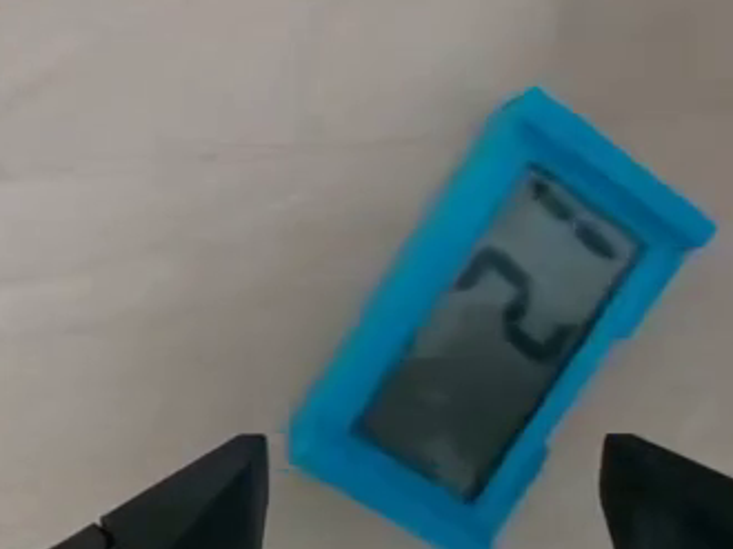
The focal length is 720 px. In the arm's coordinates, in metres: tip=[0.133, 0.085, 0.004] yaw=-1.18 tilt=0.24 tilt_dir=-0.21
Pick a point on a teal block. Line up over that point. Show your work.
Teal block: pixel (500, 318)
Where the gripper would land: (429, 453)
Error right in the picture ≈ 0.011 m
Error up in the picture ≈ 0.021 m
Picture right, in the arm's axes = (cos(yaw), sin(yaw)) = (cos(-1.18), sin(-1.18)) = (0.381, -0.925)
Picture up, in the arm's axes = (-sin(yaw), cos(yaw)) = (0.925, 0.381)
Move = error right × picture right + error up × picture up = 0.011 × (0.381, -0.925) + 0.021 × (0.925, 0.381) = (0.024, -0.002) m
Target = tip + move = (0.133, 0.085) + (0.024, -0.002) = (0.157, 0.083) m
Length of the move = √(0.024² + (-0.002)²) = 0.024 m
Lined up before moving (within 0.02 m)? 0.024 ≥ 0.02, so no
